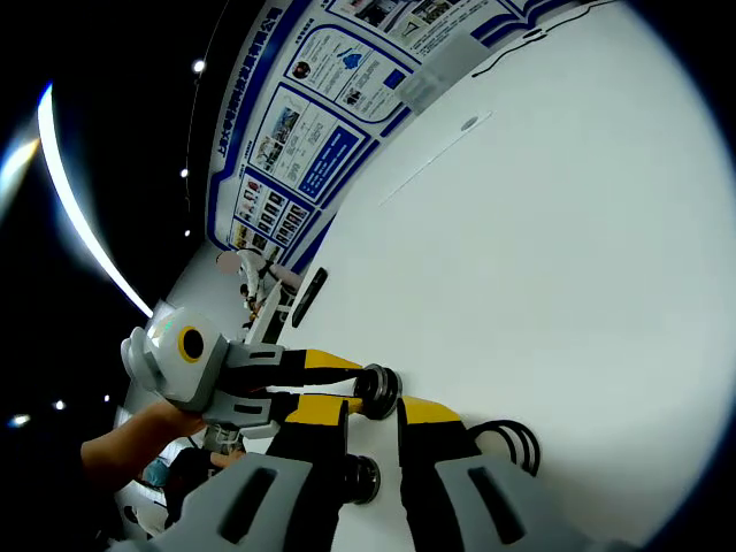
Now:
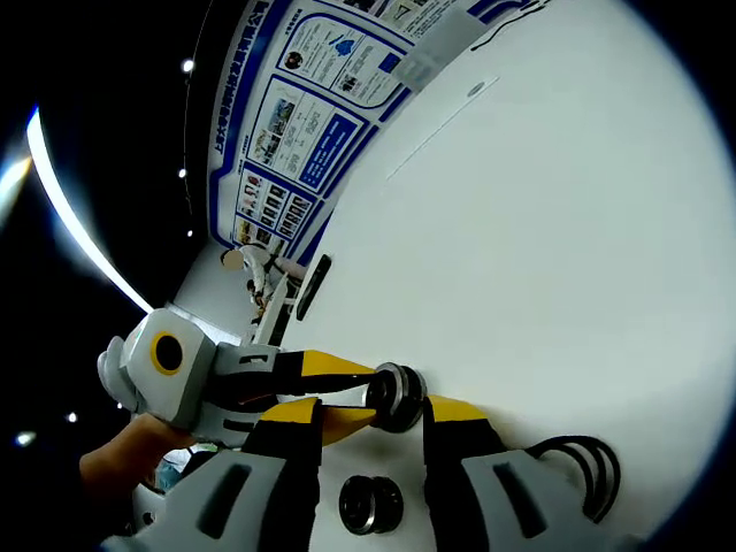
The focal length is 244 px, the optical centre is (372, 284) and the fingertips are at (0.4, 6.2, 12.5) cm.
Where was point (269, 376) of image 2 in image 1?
[276, 369]
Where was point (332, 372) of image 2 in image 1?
[329, 365]
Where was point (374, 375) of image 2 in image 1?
[362, 371]
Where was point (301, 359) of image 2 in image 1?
[304, 356]
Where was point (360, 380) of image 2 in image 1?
[350, 374]
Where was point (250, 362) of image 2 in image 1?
[259, 357]
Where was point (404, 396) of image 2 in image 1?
[384, 390]
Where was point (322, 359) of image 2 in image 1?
[322, 356]
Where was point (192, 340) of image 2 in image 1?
[211, 335]
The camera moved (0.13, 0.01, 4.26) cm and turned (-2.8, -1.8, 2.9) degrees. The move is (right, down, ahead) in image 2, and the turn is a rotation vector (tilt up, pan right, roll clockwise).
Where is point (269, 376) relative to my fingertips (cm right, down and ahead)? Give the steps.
Match in image 1: (276, 369)
Lens distortion: too large to triangulate
Depth by eye ≈ 14.8 cm
Right of the camera ≈ -7.1 cm
Down from the camera ≈ 6.3 cm
Offset = (right, down, depth) - fingertips = (-7.1, 6.3, 14.8) - (0.4, 6.2, 12.5) = (-7.5, 0.1, 2.3) cm
Between the fingers? no
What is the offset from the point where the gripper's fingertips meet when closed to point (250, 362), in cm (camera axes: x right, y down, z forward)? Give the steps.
Match in image 1: (259, 357)
Lens distortion: too large to triangulate
Depth by eye ≈ 15.4 cm
Right of the camera ≈ -8.9 cm
Down from the camera ≈ 5.6 cm
Offset = (right, down, depth) - fingertips = (-8.9, 5.6, 15.4) - (0.4, 6.2, 12.5) = (-9.3, -0.6, 2.9) cm
Between the fingers? no
